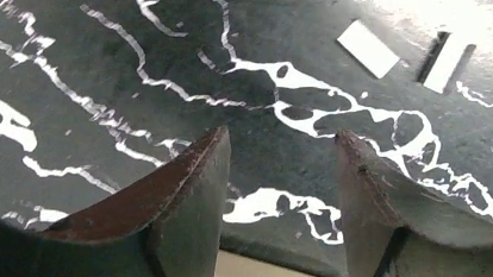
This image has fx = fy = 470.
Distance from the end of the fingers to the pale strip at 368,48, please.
Approx. 7.4 cm
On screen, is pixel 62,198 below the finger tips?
Yes
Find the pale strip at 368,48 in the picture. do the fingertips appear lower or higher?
Lower
